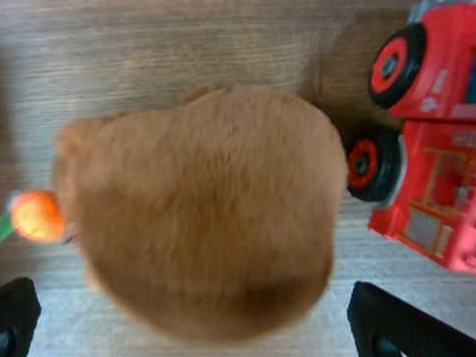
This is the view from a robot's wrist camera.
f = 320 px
my fingertips and the brown plush seen at x=200, y=183: how far apart?
Options: 7cm | 2cm | 3cm
3cm
